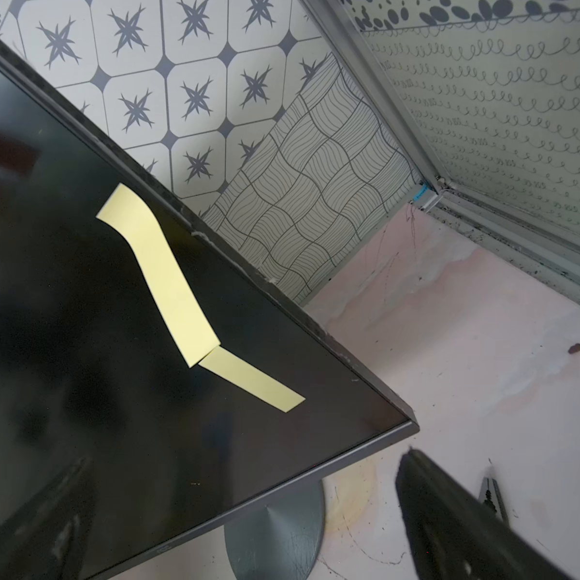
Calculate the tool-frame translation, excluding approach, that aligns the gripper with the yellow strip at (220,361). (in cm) left: 1.5 centimetres, then down: 3.8 centimetres
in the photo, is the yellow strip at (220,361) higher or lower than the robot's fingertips higher
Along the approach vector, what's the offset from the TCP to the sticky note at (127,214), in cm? 7.3 centimetres
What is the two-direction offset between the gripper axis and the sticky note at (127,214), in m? left: 0.051 metres, then up: 0.051 metres
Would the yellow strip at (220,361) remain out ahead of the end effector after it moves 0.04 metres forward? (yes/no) yes
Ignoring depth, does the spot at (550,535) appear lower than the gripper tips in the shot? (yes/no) yes
